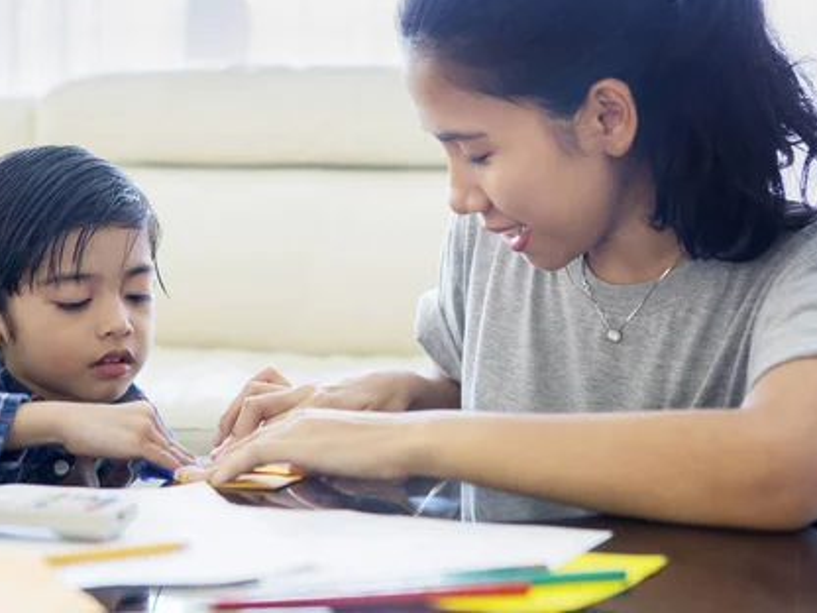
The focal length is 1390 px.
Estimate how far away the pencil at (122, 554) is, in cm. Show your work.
Edges: (44, 559), (183, 546)
True span parallel to the image plane ≈ 7.4 cm
Apparent span = √((183 − 44)² + (559 − 546)²) = 140 px
Depth = focal length × true span ÷ apparent span = 1390 × 7.4 ÷ 140 = 73.5 cm
